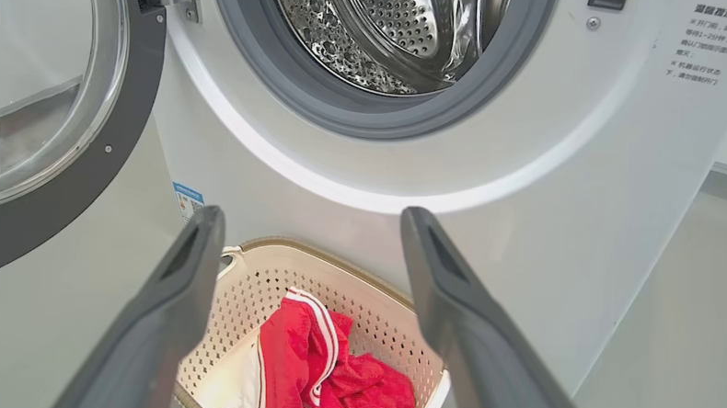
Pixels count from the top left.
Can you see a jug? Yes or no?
no
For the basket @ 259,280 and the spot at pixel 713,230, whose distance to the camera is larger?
The spot at pixel 713,230 is farther.
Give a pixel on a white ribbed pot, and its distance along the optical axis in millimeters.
There isn't a white ribbed pot in this view.
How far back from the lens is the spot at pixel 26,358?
Looks like 527 millimetres.
